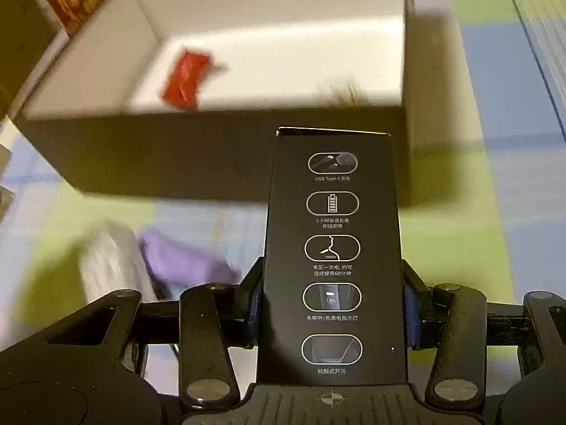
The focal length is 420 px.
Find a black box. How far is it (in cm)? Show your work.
Location: (333, 257)
Edge pixels: (265, 255), (400, 261)
Size in pixels = √((400 − 265)² + (261 − 255)²) = 135 px
Real size ≈ 3.5 cm
Depth = focal length × real size ÷ size in pixels = 420 × 3.5 ÷ 135 = 10.9 cm
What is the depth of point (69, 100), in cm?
36.8
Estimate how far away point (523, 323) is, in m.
0.080
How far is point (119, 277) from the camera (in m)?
0.275
